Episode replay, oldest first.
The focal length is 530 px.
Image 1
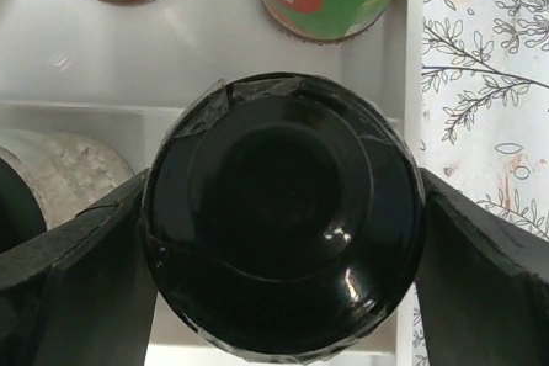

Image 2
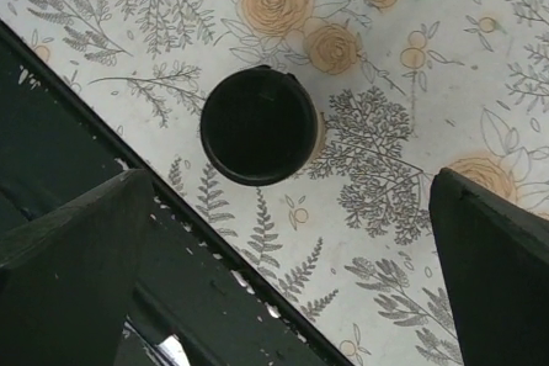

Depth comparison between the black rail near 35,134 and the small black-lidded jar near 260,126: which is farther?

The black rail, it's more distant.

